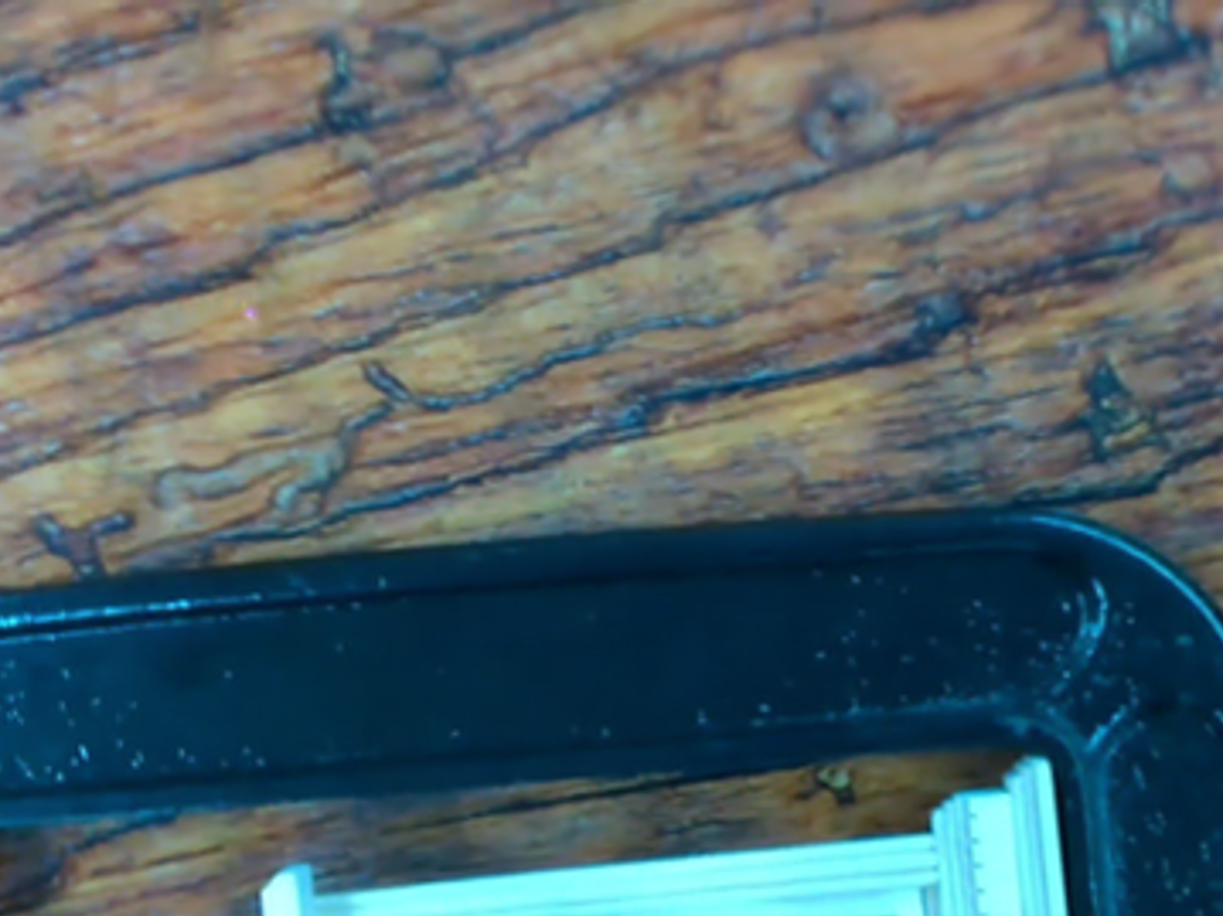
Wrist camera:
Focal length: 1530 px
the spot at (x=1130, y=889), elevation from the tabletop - 0.7 inches.
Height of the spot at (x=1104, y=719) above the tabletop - 0.7 inches.
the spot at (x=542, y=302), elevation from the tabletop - 0.0 inches.
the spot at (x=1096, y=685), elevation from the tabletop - 0.6 inches.
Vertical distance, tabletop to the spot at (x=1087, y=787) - 0.7 inches.
